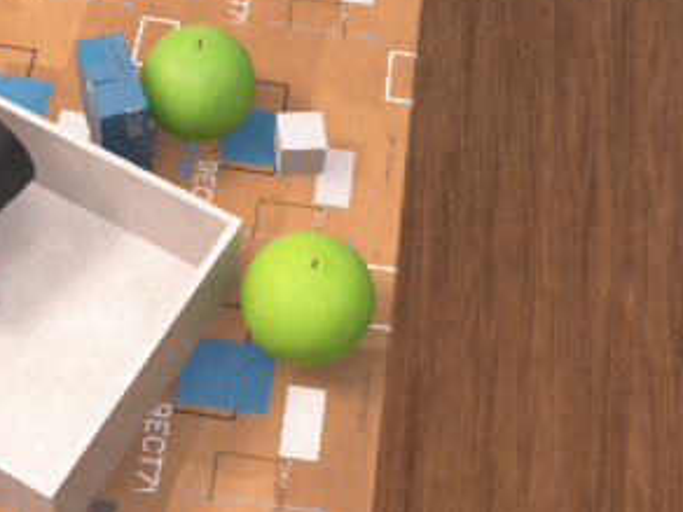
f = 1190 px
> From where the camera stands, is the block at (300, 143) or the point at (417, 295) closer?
block at (300, 143)
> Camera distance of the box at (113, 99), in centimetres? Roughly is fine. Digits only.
74
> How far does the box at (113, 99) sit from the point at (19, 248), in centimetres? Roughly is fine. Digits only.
11
